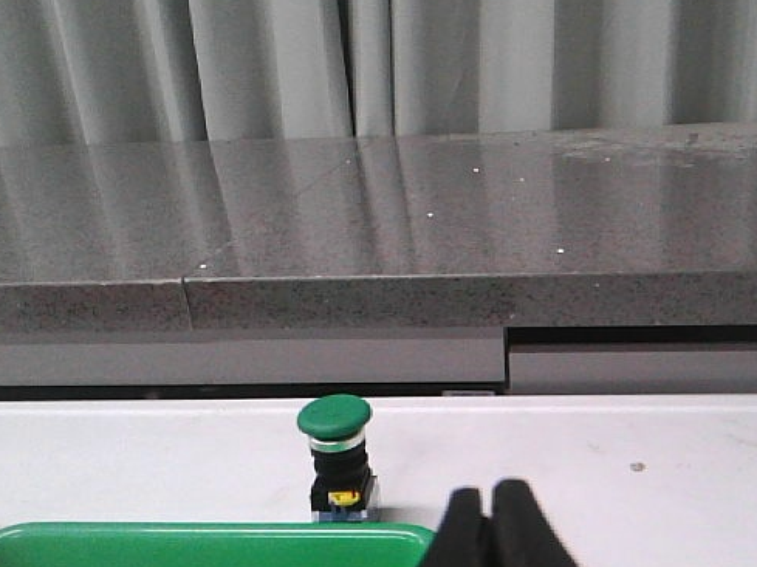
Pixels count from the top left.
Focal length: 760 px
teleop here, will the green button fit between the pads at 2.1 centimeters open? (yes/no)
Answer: No
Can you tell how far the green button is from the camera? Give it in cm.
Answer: About 39.2 centimeters
